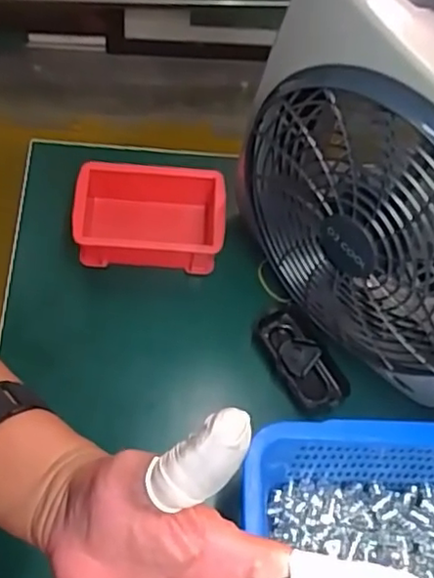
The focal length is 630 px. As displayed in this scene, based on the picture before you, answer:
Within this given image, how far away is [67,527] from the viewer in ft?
0.937

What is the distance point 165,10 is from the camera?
1.636 m

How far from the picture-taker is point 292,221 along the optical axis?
0.595 metres

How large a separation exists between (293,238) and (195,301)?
169 mm

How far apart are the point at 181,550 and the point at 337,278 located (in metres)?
0.356

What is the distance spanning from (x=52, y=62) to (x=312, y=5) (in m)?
1.438

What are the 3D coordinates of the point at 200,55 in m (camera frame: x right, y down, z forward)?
(-0.052, -0.614, 1.780)

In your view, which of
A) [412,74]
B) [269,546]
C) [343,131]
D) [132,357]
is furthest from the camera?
[132,357]

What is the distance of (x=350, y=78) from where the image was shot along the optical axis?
0.464 meters

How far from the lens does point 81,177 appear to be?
2.215 feet

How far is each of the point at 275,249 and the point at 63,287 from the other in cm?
27.5

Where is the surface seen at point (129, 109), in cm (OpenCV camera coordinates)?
(-24.8, -48.5, 179.6)

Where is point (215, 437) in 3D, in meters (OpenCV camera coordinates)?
(-0.001, 0.057, 0.236)

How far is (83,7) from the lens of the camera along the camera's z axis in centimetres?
162.8

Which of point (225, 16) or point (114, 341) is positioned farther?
point (225, 16)

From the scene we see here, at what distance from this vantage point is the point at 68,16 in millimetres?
1657

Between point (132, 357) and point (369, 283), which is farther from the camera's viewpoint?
point (132, 357)

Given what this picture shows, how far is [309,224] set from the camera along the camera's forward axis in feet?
1.868

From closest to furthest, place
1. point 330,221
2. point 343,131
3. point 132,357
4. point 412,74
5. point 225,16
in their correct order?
point 412,74 < point 343,131 < point 330,221 < point 132,357 < point 225,16

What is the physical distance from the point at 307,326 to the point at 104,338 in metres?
0.252

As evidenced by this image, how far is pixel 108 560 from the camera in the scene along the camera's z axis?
0.278 meters

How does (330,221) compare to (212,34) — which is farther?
(212,34)

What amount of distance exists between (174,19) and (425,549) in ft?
4.804
